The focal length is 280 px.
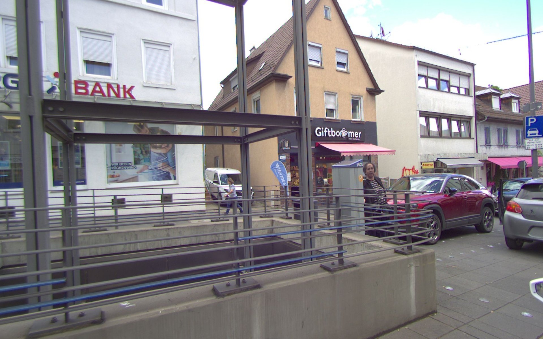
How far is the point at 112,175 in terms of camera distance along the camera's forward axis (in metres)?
10.3

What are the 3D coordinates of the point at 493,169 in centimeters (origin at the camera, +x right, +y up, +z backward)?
(1999, 16, -2528)

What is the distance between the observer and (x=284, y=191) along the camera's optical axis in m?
5.53

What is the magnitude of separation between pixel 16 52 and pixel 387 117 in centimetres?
2264

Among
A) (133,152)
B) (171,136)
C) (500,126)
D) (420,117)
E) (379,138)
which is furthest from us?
(500,126)

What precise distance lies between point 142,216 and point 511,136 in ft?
110

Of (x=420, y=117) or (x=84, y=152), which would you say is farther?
(x=420, y=117)

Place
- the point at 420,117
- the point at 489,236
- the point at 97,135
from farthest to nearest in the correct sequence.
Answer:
the point at 420,117
the point at 489,236
the point at 97,135

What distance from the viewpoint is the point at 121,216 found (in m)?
9.92

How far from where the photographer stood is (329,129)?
604 inches

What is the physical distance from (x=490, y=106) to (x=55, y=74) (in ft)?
106

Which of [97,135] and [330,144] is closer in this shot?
[97,135]

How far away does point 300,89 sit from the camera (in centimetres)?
306

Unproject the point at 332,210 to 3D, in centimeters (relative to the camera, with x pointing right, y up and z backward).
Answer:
(92, -59, -435)

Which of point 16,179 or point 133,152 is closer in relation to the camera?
point 16,179

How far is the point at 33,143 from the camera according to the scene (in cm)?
200

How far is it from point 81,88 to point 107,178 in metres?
3.06

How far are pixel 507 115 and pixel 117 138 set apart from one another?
32.2 metres

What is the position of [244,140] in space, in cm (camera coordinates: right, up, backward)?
(-47, 49, -450)

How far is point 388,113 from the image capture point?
21.6 m

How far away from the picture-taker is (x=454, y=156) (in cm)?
1986

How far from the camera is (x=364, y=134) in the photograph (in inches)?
667

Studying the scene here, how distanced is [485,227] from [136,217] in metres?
11.0
